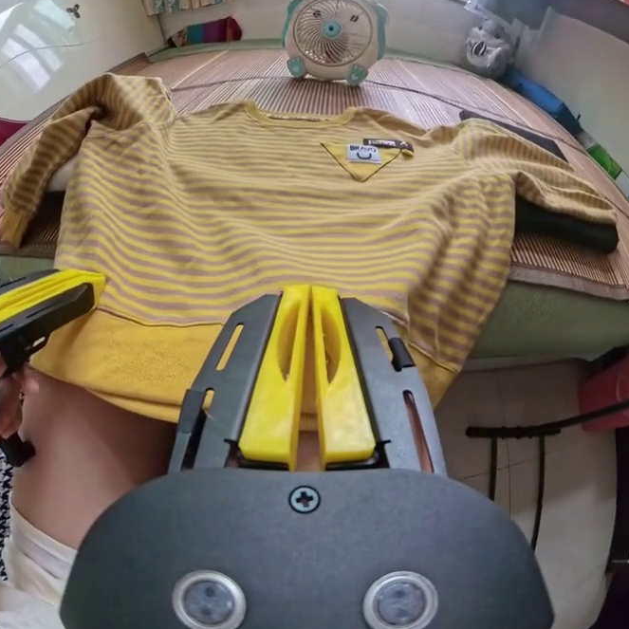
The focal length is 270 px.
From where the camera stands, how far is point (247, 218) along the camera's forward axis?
363 millimetres

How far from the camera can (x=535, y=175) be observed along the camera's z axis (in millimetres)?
376

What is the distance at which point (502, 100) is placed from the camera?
0.813m

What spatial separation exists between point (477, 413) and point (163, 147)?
1.149 meters

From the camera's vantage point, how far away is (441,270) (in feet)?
1.051

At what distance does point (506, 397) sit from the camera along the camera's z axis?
0.812m

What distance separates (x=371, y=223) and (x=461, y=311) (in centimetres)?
17.5

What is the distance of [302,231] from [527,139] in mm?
617

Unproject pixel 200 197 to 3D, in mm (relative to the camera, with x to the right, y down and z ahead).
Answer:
(-176, -177, 363)

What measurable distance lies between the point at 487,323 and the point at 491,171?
25.5cm

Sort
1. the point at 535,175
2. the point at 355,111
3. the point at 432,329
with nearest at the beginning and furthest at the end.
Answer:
1. the point at 432,329
2. the point at 535,175
3. the point at 355,111

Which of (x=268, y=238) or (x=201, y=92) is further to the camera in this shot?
(x=201, y=92)

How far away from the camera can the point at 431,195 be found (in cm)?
33.6

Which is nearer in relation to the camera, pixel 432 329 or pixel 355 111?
pixel 432 329

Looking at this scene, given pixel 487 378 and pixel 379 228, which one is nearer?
pixel 379 228

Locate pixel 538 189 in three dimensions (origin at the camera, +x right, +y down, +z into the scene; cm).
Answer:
(38.4, -20.6, 32.3)

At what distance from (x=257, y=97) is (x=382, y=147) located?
423 mm

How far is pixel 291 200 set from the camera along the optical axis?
37.6 centimetres

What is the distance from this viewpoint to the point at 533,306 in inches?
13.50

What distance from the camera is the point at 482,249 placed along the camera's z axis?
1.082ft

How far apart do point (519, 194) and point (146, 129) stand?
0.674 meters

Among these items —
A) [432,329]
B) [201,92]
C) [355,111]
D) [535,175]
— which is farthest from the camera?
[201,92]

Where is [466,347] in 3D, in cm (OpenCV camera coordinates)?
(21.4, 4.9, 34.0)
